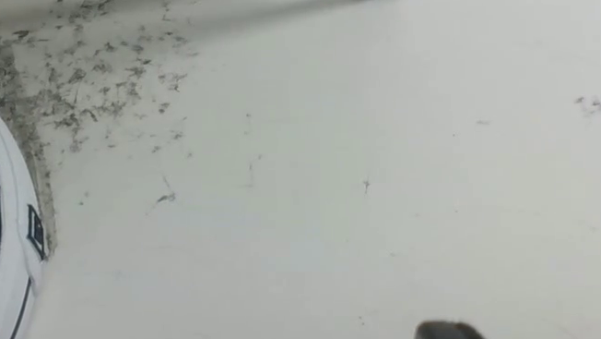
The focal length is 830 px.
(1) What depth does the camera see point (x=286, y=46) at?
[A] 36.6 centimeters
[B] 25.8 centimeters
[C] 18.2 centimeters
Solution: [A]
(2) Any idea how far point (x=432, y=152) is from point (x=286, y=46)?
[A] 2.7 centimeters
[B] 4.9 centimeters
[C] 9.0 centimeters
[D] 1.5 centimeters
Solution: [C]
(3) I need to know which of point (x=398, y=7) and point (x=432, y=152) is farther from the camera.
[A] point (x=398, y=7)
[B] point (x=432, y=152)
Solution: [A]
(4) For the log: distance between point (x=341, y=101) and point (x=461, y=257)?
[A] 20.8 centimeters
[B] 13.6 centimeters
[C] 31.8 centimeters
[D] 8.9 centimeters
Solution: [D]
